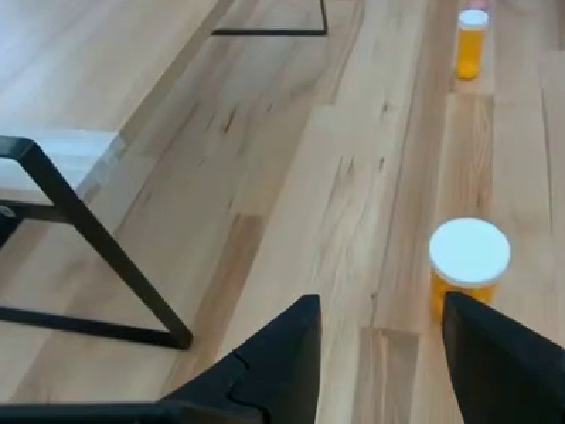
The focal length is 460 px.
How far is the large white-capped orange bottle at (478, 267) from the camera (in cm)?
25.1
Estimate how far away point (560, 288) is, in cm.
31.4
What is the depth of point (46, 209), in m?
0.206
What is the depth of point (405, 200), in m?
0.377
